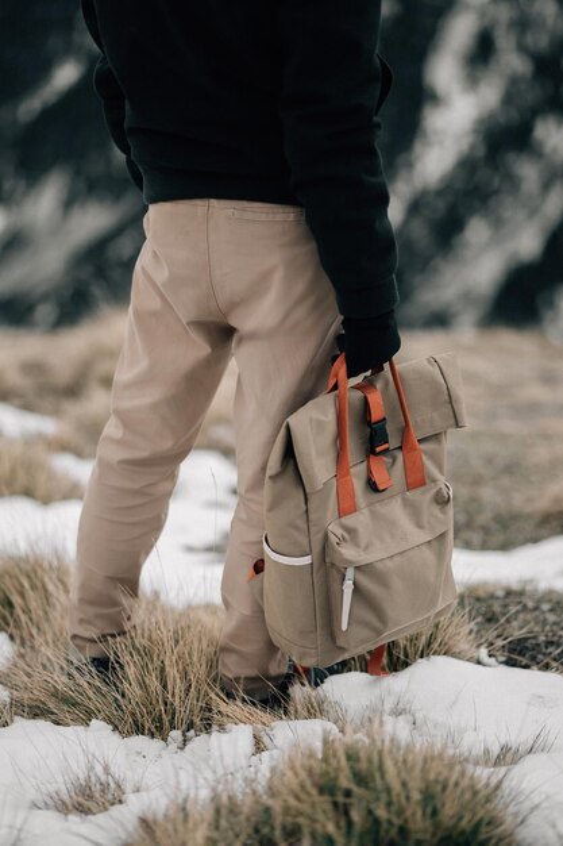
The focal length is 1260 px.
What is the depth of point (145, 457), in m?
2.371
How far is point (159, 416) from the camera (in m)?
2.347
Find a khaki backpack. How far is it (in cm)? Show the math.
Position in the image: (362, 512)
Opposite edges: (322, 666), (403, 364)
Size in pixels = √((403 − 322)² + (666 − 364)²) = 313 px
Real size ≈ 54.9 cm
Distance from the camera = focal length × real size ÷ size in pixels = 1260 × 54.9 ÷ 313 = 221.0 cm
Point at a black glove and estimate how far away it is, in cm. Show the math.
Position in the image: (367, 342)
Opposite edges: (332, 362), (396, 320)
Size in pixels = √((396 − 332)² + (362 − 320)²) = 77 px
Real size ≈ 12.9 cm
Distance from the camera = focal length × real size ÷ size in pixels = 1260 × 12.9 ÷ 77 = 211.1 cm
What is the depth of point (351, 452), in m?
2.222
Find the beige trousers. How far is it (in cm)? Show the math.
Position in the image: (174, 389)
Opposite edges: (101, 653), (251, 203)
Size in pixels = √((251 − 101)² + (653 − 203)²) = 474 px
Real size ≈ 86.6 cm
Distance from the camera = focal length × real size ÷ size in pixels = 1260 × 86.6 ÷ 474 = 230.2 cm
